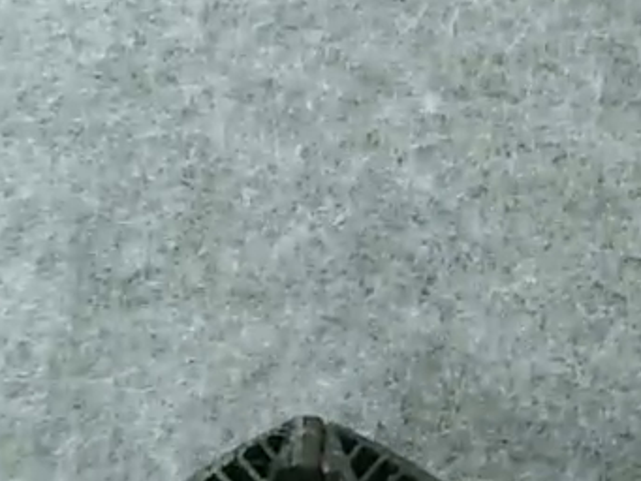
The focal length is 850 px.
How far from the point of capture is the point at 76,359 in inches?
6.04

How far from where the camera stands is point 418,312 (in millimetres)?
150

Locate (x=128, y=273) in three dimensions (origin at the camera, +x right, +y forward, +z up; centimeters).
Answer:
(-3.5, 15.8, -0.6)

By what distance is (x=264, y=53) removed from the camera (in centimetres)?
16.9

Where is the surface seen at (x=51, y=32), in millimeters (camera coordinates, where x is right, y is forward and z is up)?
(-53, 176, 41)

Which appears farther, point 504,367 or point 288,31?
point 288,31

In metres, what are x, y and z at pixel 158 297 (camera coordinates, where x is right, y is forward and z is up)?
(-0.029, 0.156, -0.010)

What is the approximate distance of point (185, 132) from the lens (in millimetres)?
165

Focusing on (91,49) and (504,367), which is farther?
(91,49)

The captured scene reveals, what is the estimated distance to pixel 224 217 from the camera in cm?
15.9

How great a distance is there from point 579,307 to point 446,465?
0.118 feet

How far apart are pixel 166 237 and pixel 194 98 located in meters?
0.03

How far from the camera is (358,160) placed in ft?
0.52

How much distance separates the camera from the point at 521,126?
6.24 inches

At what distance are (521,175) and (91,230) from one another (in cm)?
8.0

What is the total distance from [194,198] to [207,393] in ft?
0.12

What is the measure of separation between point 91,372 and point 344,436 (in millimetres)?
56

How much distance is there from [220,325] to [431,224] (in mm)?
42

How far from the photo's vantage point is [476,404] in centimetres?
14.4

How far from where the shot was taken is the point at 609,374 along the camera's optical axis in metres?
0.14
